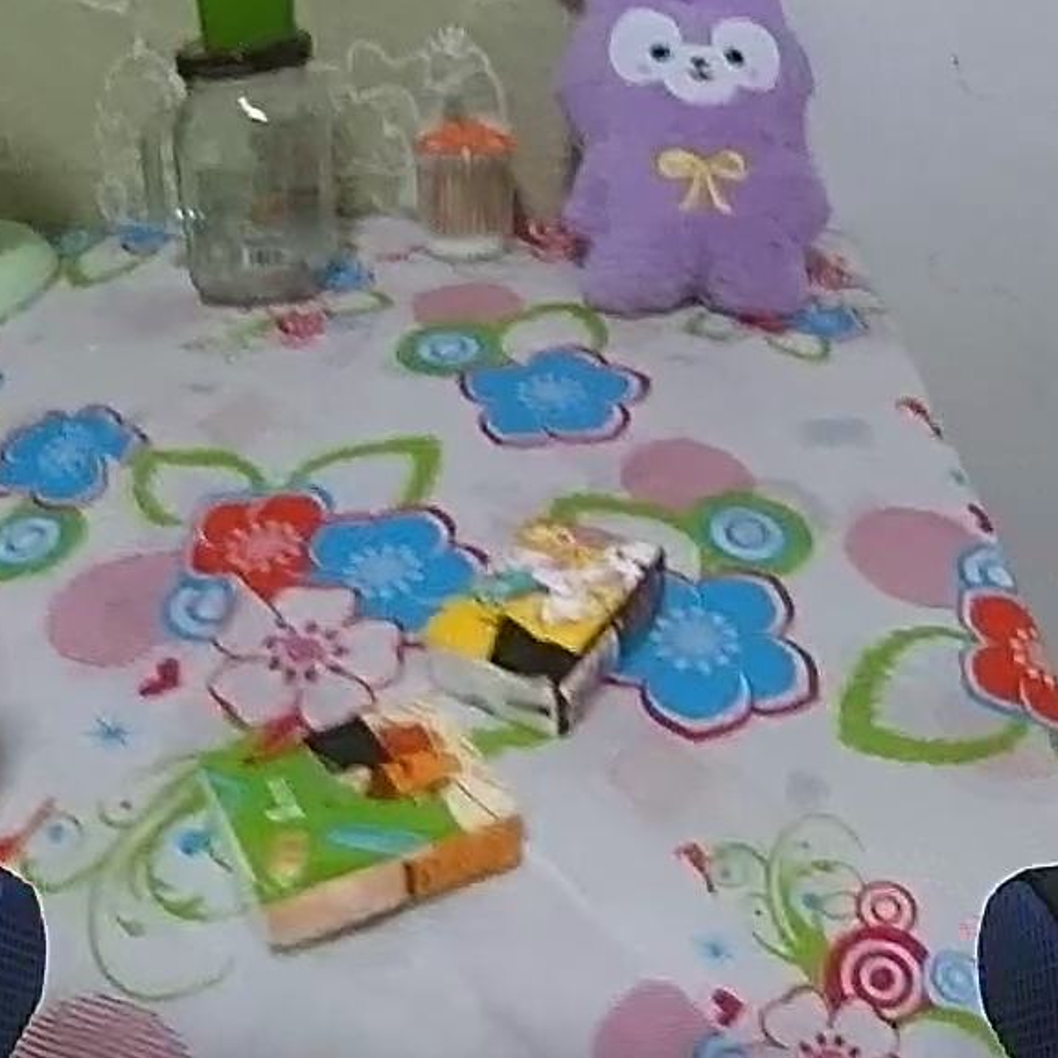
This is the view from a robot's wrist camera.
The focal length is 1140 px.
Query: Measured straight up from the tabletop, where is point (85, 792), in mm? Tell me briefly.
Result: Measured up from the tabletop, point (85, 792) is at 0 mm.
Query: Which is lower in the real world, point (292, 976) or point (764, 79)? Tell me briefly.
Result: The one that's lower is point (292, 976).
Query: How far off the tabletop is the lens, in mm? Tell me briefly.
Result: The camera is 248 mm above the tabletop.
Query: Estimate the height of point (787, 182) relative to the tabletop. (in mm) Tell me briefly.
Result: Measured up from the tabletop, point (787, 182) is at 67 mm.
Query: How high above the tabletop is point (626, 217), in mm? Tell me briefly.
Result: Point (626, 217) is 49 mm above the tabletop.
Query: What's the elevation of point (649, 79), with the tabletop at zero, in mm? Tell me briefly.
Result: Measured up from the tabletop, point (649, 79) is at 113 mm.
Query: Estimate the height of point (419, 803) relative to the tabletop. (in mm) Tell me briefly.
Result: Measured up from the tabletop, point (419, 803) is at 26 mm.
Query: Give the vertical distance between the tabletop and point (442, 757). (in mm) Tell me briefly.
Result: Point (442, 757) is 24 mm above the tabletop.
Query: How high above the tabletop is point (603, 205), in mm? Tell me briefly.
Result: Point (603, 205) is 51 mm above the tabletop.
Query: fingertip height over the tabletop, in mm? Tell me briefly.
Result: The fingertips are 141 mm off the tabletop.
